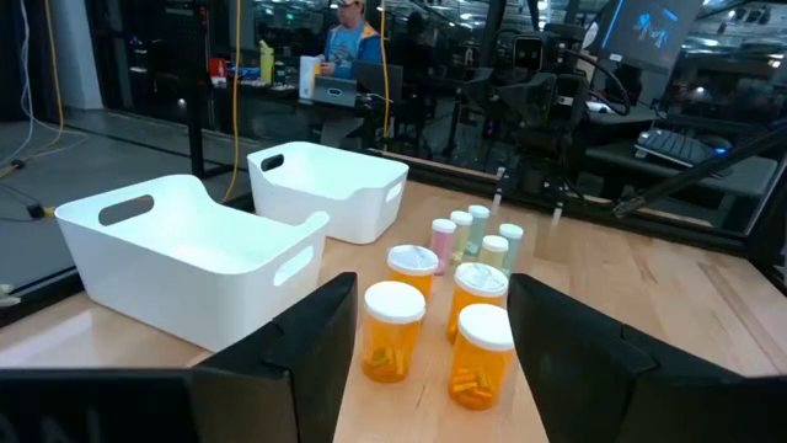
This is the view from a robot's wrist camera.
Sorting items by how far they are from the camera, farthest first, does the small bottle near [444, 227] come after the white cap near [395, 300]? no
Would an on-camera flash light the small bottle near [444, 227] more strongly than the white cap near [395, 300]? no
